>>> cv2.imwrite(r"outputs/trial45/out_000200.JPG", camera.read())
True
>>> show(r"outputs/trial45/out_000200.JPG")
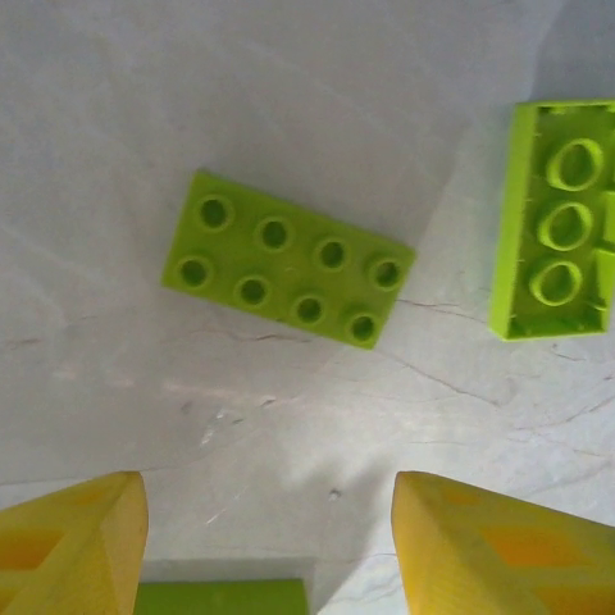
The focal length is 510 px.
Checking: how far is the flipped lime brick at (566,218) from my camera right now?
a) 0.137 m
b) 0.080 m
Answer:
a
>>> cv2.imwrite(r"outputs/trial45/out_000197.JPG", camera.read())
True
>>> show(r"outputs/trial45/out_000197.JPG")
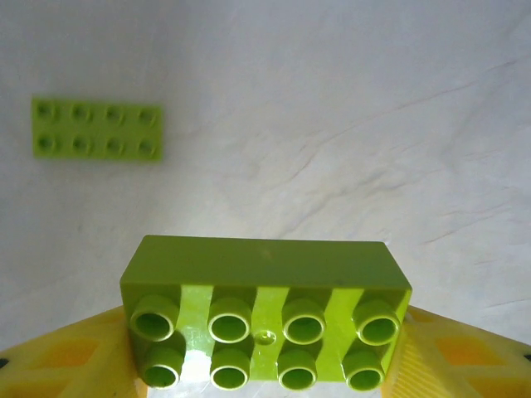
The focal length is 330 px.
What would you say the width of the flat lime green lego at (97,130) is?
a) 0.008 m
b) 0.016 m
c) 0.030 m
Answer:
c
